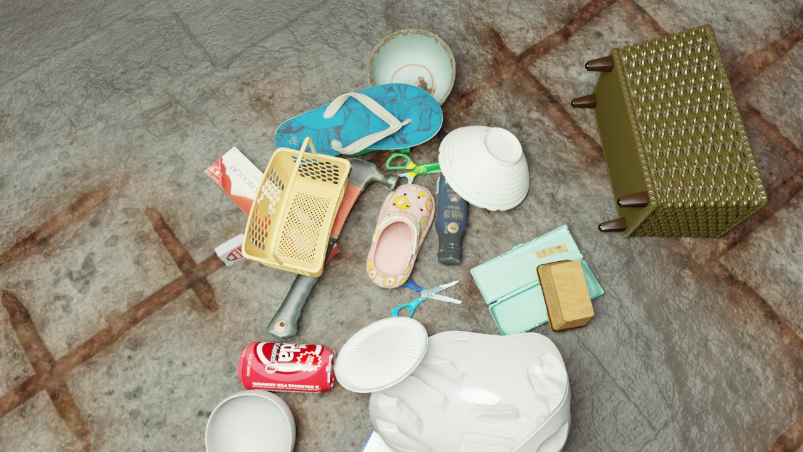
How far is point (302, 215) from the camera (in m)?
0.805
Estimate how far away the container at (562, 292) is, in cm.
91.9
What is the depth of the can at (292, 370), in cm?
90.7
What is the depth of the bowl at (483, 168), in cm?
99.0
